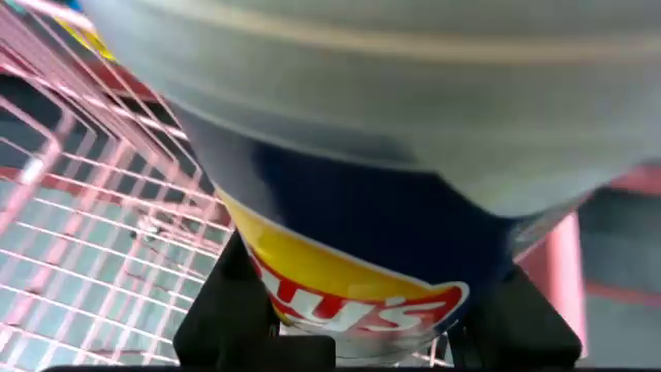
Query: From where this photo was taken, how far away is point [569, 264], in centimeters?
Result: 15.2 centimetres.
